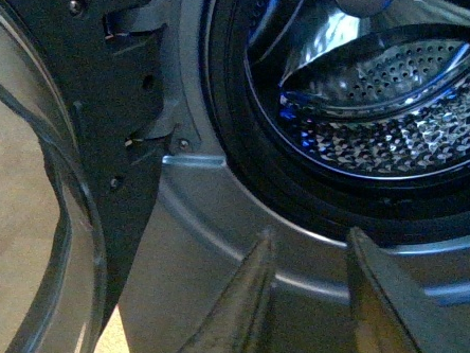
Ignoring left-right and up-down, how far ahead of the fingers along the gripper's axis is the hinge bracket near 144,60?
203 millimetres
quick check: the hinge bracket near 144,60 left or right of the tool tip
Left
